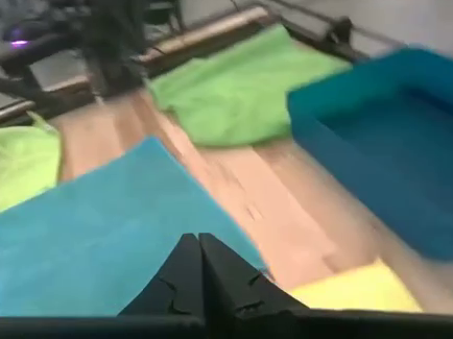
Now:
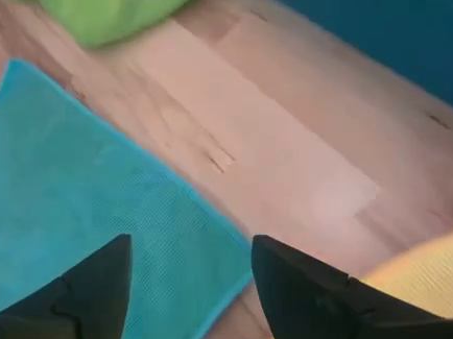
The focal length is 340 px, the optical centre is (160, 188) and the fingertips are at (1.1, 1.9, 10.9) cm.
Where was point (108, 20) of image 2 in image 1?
[212, 135]
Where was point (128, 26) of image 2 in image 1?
[224, 142]
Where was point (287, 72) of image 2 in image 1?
[304, 186]
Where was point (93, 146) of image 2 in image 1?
[183, 190]
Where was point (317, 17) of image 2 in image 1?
[325, 164]
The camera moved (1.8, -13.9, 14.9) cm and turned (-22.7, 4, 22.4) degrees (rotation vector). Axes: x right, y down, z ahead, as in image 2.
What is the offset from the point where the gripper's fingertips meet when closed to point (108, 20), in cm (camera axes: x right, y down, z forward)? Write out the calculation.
Same point in image 1: (212, 135)
Lens distortion: small
With the camera's turn undone = (212, 135) rotated by (22.7, -4, -22.4) degrees = (138, -31)
Parallax in y = -31 − 20 = -51 px
Pixels from centre = -31 − 188 = -219 px
Depth = (focal length × move down − pixels from centre × move ahead) / parallax = (340 × (-13.9) − (-219) × 14.9) / (-51) = (-4726 − (-3263.1)) / (-51) = -1462.9 / (-51) = 28.7 cm
Right of the camera ≈ -4.5 cm
Down from the camera ≈ -14.3 cm
Offset = (right, down, depth) − fingertips = (-4.5, -14.3, 28.7) − (1.1, 1.9, 10.9) = (-5.6, -16.2, 17.8) cm
Between the fingers? no
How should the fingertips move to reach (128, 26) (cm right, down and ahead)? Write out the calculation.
Same point in image 1: (224, 142)
Lens distortion: small
With the camera's turn undone = (224, 142) rotated by (22.7, -4, -22.4) degrees = (154, -28)
Parallax in y = -28 − 26 = -54 px
Pixels from centre = -28 − 188 = -216 px
Depth = (focal length × move down − pixels from centre × move ahead) / parallax = (340 × (-13.9) − (-216) × 14.9) / (-54) = (-4726 − (-3218.4)) / (-54) = -1507.6 / (-54) = 27.9 cm
Right of the camera ≈ -2.7 cm
Down from the camera ≈ -13.5 cm
Offset = (right, down, depth) − fingertips = (-2.7, -13.5, 27.9) − (1.1, 1.9, 10.9) = (-3.8, -15.4, 17.0) cm
Between the fingers? no
